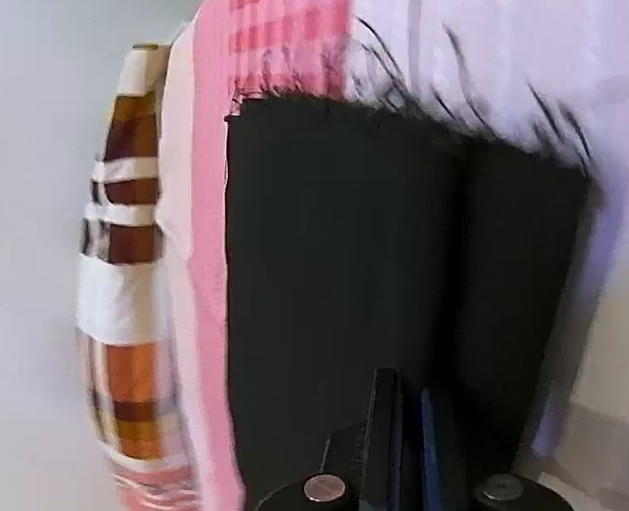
<question>How much further from the lens than point x=447, y=465 is point x=121, y=202?</question>
<answer>With point x=447, y=465 set to zero depth, point x=121, y=202 sits at 52.5 centimeters.</answer>
<question>Distance, point x=169, y=428 to point x=193, y=413?</question>
<answer>Taking depth into account, point x=169, y=428 and point x=193, y=413 are 15.3 centimeters apart.</answer>
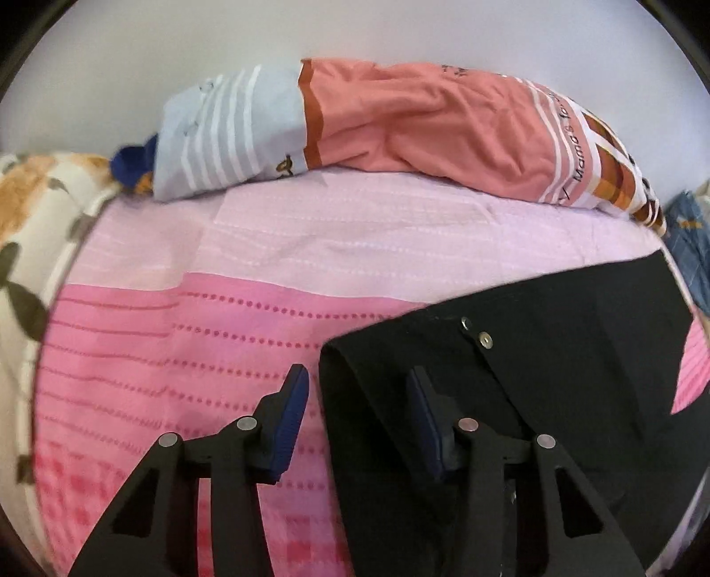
<question>Distance, point x=153, y=336 to point x=465, y=401?</question>
<answer>Taking depth into account, point x=153, y=336 and point x=465, y=401 are 19.6 centimeters apart.</answer>
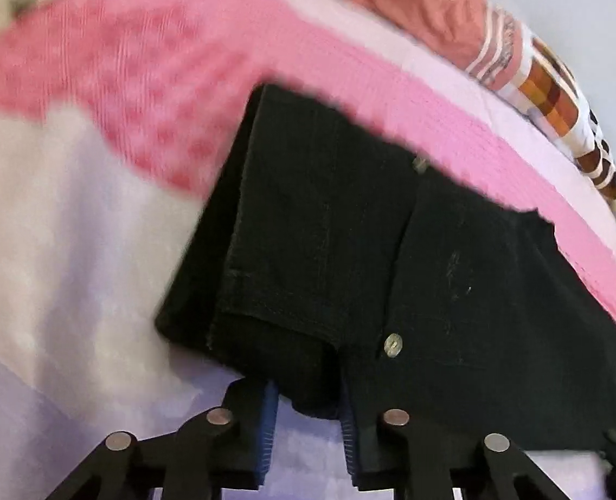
<question>Distance, point x=300, y=259 to point x=518, y=273?</question>
<answer>Taking depth into account, point x=300, y=259 and point x=518, y=273 are 20.3 centimeters apart.</answer>
